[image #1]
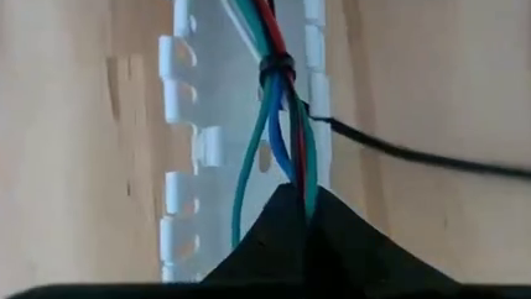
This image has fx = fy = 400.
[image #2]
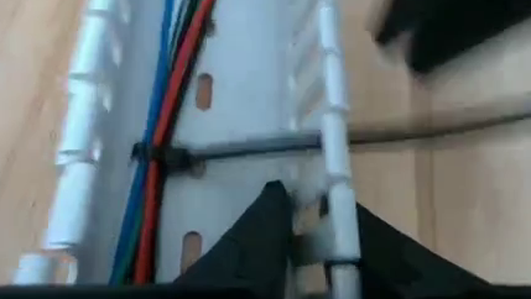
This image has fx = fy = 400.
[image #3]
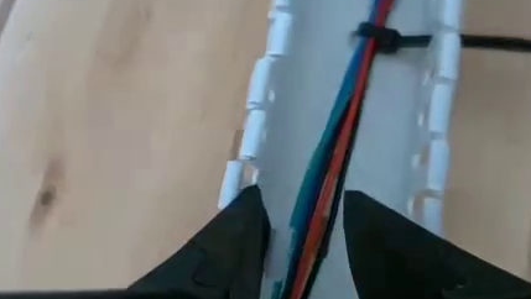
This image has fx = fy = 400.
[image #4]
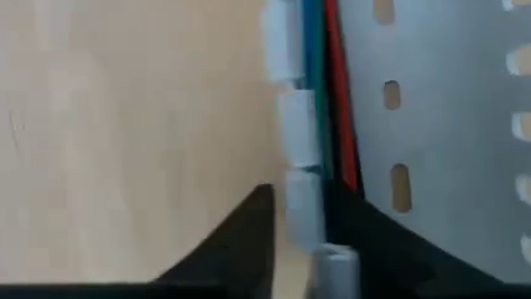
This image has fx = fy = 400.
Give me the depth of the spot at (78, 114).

4.2 inches, roughly.

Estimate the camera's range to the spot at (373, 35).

The depth is 4.3 inches.

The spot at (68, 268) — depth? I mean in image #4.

About 4.5 inches.

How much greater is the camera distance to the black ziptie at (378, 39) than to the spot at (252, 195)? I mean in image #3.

About 1.3 inches.

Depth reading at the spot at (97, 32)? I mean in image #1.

About 7.2 inches.

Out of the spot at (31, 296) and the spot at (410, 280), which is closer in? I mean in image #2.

The spot at (31, 296) is nearer.

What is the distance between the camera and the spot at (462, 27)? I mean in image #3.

The camera is 5.4 inches from the spot at (462, 27).

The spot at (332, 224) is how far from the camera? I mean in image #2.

3.1 inches, roughly.

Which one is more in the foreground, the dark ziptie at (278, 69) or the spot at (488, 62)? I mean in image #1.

The dark ziptie at (278, 69) sits closer.

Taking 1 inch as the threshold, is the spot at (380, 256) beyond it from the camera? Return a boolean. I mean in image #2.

True

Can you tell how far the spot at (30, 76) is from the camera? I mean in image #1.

The depth is 7.4 inches.

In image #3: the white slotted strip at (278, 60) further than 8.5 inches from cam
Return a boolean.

False

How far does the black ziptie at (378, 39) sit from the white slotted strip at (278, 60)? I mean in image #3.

Around 1.3 inches, point to point.

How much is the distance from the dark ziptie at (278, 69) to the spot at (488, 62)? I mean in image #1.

Straight line: 3.6 inches.

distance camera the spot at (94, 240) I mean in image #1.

Approximately 7.0 inches.

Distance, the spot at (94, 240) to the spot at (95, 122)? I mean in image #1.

2.1 inches

